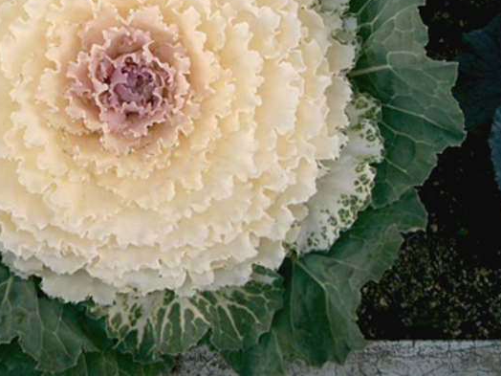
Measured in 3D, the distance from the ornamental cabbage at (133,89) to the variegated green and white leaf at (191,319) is 15 cm.
